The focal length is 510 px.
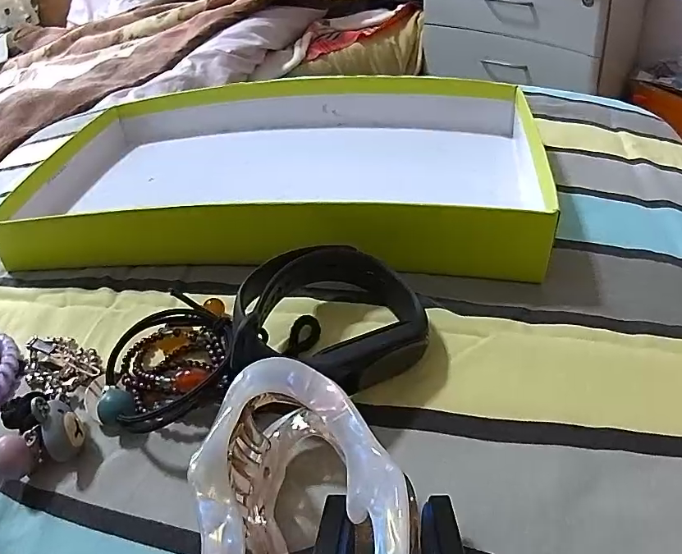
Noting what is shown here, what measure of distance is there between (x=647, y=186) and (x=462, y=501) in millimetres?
222

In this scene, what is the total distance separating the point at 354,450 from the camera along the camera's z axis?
4.24 inches

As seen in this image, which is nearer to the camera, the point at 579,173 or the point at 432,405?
the point at 432,405

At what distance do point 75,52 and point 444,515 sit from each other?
157.8 cm

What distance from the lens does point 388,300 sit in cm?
17.8

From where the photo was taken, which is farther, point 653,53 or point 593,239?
point 653,53

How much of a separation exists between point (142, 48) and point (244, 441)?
1066 mm

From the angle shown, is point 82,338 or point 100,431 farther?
point 82,338

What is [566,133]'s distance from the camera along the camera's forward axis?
0.303 m

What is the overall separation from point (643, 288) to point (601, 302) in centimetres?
2.5

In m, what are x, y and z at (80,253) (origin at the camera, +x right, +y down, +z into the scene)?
(-0.125, -0.017, 0.223)

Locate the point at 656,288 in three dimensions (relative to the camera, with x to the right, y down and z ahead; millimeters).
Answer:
(131, -1, 184)

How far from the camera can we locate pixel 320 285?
19.9 cm

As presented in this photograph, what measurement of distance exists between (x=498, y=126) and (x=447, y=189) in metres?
0.081

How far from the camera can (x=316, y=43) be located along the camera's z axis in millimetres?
933

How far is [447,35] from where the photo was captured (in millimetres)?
978

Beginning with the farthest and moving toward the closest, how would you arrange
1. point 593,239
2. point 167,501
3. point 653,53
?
1. point 653,53
2. point 593,239
3. point 167,501

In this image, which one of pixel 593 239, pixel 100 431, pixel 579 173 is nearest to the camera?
pixel 100 431

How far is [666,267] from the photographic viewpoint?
7.64 inches

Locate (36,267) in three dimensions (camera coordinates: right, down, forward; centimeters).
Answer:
(-16.1, -1.3, 23.4)

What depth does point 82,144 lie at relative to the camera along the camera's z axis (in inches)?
11.94

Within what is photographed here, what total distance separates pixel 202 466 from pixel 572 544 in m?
0.098

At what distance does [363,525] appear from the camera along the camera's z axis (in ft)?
0.316
